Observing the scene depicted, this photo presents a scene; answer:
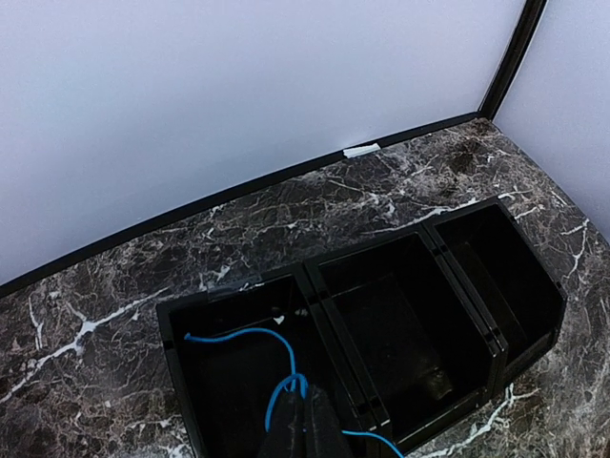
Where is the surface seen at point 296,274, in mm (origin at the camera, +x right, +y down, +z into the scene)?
(0, 34, 254)

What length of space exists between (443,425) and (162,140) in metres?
0.39

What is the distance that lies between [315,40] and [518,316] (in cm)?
39.1

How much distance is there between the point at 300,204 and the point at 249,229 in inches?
2.82

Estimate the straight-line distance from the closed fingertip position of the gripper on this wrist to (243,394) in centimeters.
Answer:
20.1

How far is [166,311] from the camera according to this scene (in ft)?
0.74

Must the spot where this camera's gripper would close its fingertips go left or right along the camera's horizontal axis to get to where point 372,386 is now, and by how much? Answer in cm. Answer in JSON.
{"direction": "right", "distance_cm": 4.9}

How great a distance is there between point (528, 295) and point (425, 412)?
171 mm

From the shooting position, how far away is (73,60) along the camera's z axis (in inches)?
8.14

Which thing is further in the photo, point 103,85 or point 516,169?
point 516,169

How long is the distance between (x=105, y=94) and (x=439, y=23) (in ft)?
1.44

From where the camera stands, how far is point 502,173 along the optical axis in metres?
0.47

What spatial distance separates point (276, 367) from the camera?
0.921 feet

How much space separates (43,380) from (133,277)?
15.7cm

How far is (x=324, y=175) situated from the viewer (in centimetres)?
43.1

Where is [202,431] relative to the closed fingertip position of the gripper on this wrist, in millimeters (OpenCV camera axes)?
(-67, 83, 95)

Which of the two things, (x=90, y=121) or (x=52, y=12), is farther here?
(x=90, y=121)

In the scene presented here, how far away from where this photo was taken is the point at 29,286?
0.30 metres

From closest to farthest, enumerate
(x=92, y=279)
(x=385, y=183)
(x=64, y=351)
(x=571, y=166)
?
(x=64, y=351)
(x=92, y=279)
(x=385, y=183)
(x=571, y=166)

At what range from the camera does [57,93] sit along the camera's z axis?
0.22 m

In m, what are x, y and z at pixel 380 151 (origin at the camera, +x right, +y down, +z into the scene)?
(0.126, -0.118, 0.471)

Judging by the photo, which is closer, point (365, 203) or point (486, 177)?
point (365, 203)

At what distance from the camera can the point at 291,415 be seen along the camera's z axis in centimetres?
7.6

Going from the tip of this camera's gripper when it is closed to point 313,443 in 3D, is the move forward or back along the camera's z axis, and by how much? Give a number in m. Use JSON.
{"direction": "back", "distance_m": 0.027}

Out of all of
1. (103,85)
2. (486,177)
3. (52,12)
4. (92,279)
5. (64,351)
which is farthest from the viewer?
(486,177)

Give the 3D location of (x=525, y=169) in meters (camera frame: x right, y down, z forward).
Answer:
(0.416, -0.111, 0.488)

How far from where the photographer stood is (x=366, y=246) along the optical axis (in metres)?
0.27
